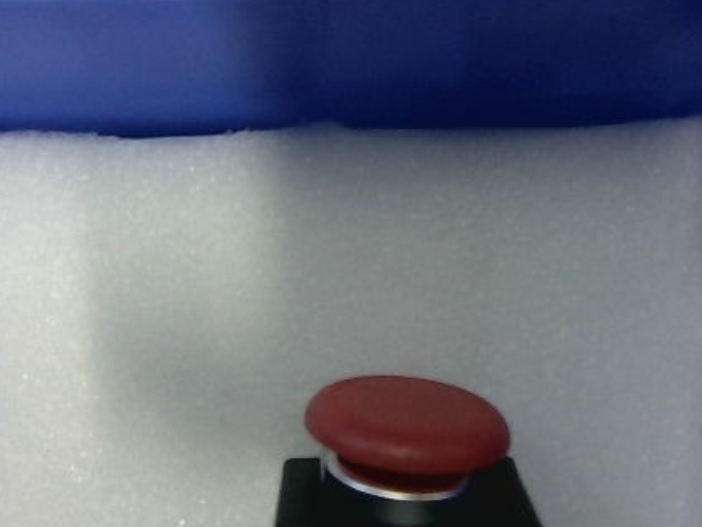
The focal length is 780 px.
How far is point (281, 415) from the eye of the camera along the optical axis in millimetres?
171

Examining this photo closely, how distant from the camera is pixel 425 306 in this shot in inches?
6.62

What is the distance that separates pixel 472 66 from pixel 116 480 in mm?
115

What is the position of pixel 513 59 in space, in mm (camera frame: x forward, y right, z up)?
(146, 31, 39)

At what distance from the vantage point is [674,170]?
16.6 cm

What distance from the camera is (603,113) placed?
0.17 m

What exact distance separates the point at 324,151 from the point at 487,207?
37mm

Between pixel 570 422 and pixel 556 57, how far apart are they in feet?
0.26

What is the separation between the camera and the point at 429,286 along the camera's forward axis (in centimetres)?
16.8

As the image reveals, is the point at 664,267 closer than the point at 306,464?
No

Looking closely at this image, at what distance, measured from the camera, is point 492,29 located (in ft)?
0.45

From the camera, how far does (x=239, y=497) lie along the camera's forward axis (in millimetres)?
173

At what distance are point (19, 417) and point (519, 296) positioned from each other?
11.0 centimetres

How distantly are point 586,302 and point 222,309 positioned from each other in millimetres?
78

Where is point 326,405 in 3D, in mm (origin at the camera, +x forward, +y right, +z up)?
(142, -4, -26)

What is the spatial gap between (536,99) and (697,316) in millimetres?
59

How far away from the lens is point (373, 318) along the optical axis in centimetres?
16.8

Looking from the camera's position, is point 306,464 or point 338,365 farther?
point 338,365

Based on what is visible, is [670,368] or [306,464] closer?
[306,464]

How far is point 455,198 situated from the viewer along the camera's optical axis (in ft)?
0.54

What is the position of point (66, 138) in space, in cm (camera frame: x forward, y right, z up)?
(16.1, -5.9, 2.6)
